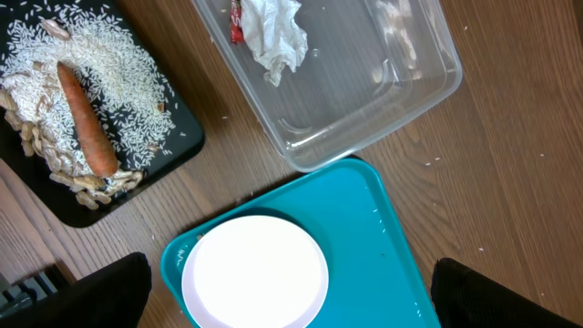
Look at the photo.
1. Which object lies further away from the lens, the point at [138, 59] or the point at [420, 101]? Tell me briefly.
It's the point at [420, 101].
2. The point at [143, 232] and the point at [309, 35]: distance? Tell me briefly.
I get 31.4 cm.
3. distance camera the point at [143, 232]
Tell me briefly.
Approximately 36.5 cm.
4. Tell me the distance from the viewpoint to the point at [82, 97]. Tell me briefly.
About 31.1 cm.
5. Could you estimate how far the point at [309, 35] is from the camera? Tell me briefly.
Looks like 34.7 cm.
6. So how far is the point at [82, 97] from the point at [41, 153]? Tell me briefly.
Somewhere around 8.3 cm.
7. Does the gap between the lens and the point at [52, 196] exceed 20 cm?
yes
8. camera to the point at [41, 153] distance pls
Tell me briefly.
About 32.6 cm.
